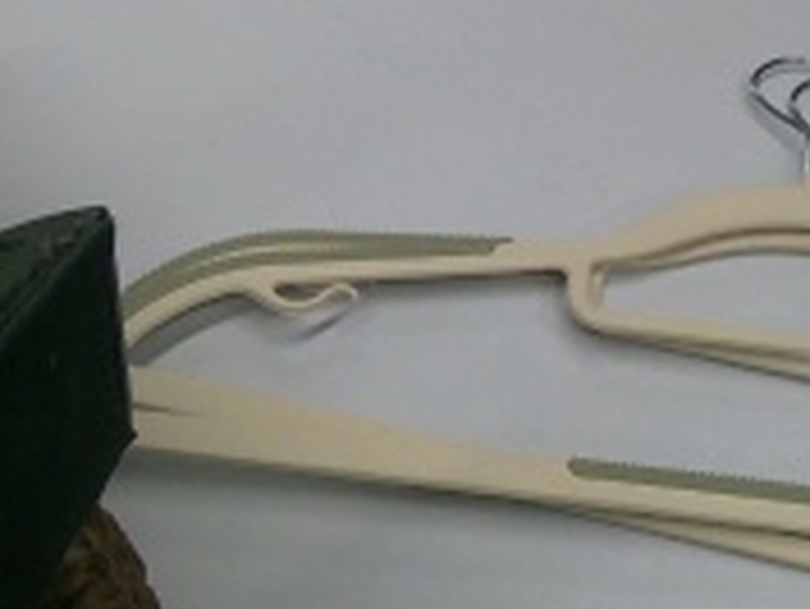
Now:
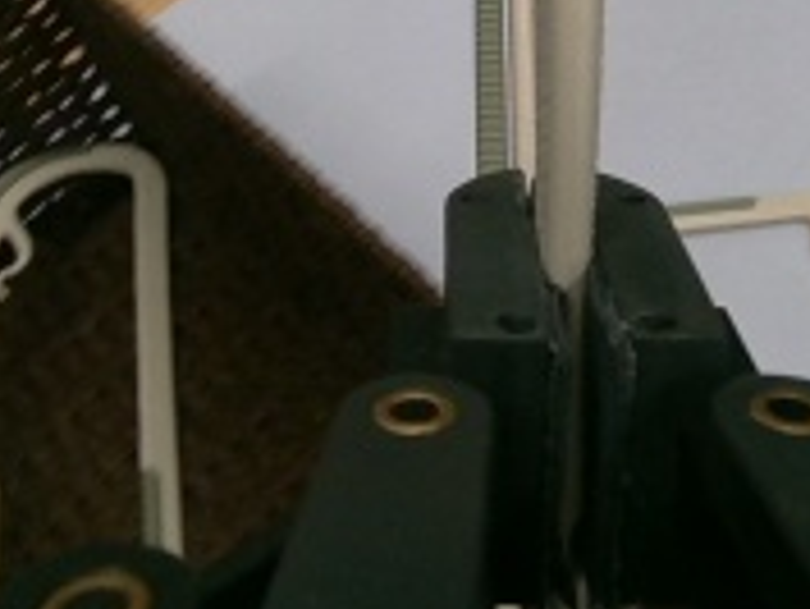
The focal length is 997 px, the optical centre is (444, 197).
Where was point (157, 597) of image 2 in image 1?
on the gripper
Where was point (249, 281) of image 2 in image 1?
out of view
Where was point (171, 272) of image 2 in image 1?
out of view
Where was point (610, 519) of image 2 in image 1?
on the gripper
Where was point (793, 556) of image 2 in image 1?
on the gripper
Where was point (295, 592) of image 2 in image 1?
on the gripper
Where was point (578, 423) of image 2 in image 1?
on the gripper
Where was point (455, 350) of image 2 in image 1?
on the gripper
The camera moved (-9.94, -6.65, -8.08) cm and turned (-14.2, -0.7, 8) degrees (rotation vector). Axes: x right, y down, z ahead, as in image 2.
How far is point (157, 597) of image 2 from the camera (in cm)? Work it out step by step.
Match in image 1: it moves with the camera, so can't triangulate
Depth ≈ 6.0 cm
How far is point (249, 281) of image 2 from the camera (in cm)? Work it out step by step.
Match in image 1: out of view, so can't triangulate
Depth ≈ 37.8 cm
